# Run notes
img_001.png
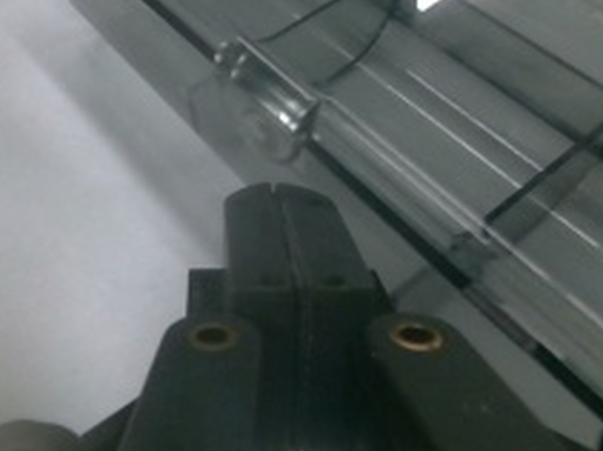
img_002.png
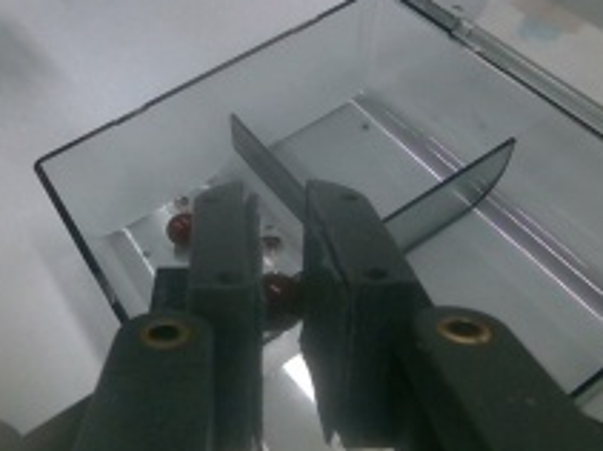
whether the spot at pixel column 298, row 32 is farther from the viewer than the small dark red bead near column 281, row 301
yes
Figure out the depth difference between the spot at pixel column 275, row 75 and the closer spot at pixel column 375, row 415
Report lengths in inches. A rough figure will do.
4
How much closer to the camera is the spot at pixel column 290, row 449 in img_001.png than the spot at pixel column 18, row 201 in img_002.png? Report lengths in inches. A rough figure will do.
5
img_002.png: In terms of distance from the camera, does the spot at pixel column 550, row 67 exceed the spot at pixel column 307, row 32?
yes
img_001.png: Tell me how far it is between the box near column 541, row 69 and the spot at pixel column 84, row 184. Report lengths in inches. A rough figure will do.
5
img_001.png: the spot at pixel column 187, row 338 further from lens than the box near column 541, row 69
no
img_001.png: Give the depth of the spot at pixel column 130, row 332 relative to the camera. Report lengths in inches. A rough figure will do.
5
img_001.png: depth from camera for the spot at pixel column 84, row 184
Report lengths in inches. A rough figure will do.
6
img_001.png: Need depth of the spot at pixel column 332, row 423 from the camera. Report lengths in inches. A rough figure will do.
3
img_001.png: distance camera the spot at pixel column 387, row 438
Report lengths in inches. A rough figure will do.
3
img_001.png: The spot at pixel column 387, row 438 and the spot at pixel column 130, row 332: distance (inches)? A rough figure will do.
3
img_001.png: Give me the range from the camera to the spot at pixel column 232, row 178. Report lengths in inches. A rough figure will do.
6
